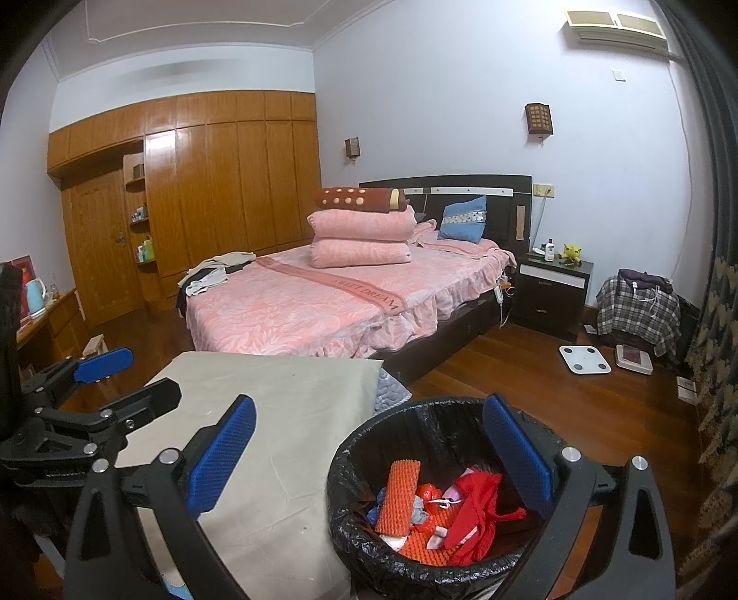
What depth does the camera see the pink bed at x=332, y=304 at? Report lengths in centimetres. The camera is 112.7 cm from the pink bed at x=332, y=304.
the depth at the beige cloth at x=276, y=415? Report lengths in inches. It's about 19.1 in away.
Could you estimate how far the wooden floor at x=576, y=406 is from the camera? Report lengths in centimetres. 100.3 cm or so.
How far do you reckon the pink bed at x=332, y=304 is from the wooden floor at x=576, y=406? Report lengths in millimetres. Roughly 1207 mm.
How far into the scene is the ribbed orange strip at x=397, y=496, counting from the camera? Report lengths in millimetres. The camera is 368 mm from the ribbed orange strip at x=397, y=496.
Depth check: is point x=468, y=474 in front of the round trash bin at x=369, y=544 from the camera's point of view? No
